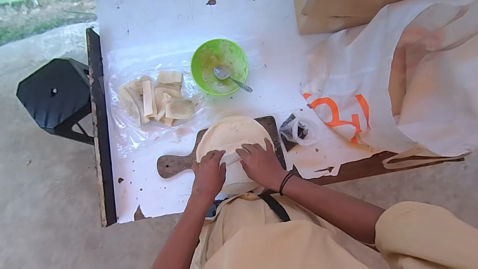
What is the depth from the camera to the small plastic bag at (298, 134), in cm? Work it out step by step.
Opposite edges: (281, 137), (317, 126)
Physical size parallel to the image plane ≈ 10.4 cm
Size in the image = √((317 − 281)² + (137 − 126)²) = 38 px
Focal length ≈ 210 px
Depth = focal length × physical size / size in the image = 210 × 10.4 / 38 = 57.5 cm
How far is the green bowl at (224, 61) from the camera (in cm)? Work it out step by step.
Opposite edges: (190, 67), (248, 67)
Physical size parallel to the image plane ≈ 16.4 cm
Size in the image = 248 − 190 = 58 px
Depth = focal length × physical size / size in the image = 210 × 16.4 / 58 = 59.4 cm
